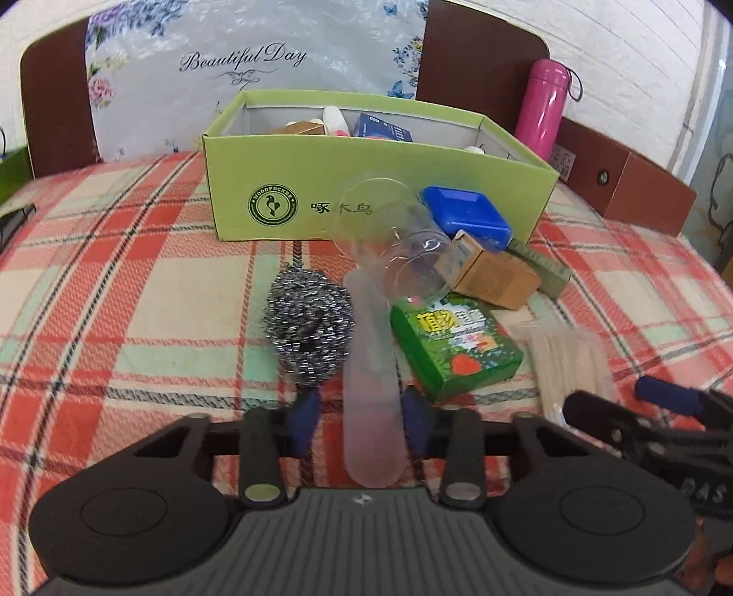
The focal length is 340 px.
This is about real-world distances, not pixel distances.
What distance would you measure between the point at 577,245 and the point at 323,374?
331 mm

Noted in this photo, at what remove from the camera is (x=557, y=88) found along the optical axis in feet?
1.160

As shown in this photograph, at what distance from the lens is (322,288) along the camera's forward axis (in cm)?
17.4

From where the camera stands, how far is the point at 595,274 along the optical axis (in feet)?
0.967

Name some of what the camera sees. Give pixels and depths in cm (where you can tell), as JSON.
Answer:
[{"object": "green soap carton", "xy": [458, 344], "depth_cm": 17.9}, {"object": "frosted pinkish tube", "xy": [371, 390], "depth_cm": 16.9}, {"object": "clear glass", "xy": [394, 239]}, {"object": "open green box", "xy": [473, 169], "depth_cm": 22.9}, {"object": "steel scourer", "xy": [309, 330], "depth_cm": 16.3}]

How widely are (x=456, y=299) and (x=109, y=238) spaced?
29.5cm

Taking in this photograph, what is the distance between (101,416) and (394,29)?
0.507 metres

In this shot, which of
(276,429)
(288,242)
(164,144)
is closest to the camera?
(276,429)

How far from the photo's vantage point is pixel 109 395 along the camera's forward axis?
0.145m

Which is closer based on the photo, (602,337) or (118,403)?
(118,403)

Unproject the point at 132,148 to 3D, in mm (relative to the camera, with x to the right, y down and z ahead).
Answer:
(-346, -244, 384)

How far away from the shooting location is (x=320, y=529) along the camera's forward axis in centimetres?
5.0

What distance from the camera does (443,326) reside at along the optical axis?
0.615 ft

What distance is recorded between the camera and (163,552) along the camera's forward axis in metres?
0.038

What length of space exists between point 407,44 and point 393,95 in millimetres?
81

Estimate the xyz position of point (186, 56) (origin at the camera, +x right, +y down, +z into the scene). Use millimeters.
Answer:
(-233, -337, 313)

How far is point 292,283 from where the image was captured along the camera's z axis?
17.2cm

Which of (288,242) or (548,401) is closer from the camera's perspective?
(548,401)
